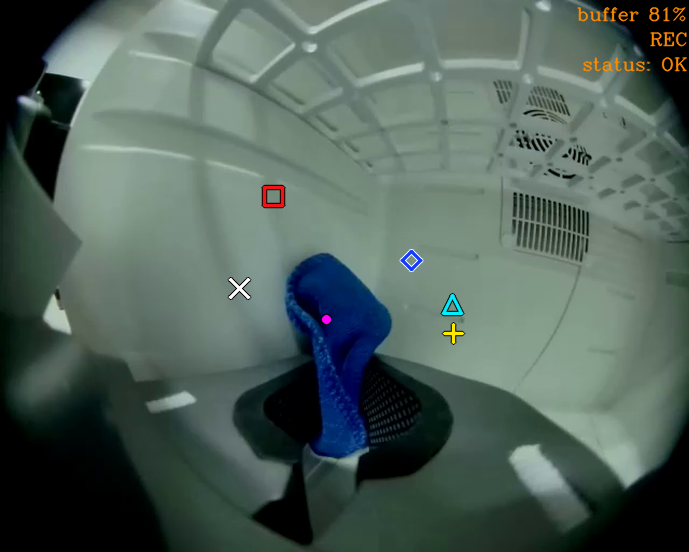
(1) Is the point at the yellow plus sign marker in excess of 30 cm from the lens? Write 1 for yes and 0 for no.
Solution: 0
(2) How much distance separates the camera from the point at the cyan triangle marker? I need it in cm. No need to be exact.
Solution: 14
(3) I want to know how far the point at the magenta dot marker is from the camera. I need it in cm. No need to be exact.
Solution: 9
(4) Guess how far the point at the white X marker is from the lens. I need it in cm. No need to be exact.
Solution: 6
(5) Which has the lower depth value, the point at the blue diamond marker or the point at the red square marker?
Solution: point at the red square marker
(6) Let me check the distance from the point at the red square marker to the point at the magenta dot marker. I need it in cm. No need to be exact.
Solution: 7
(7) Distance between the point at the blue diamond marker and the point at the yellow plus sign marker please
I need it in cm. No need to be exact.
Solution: 8
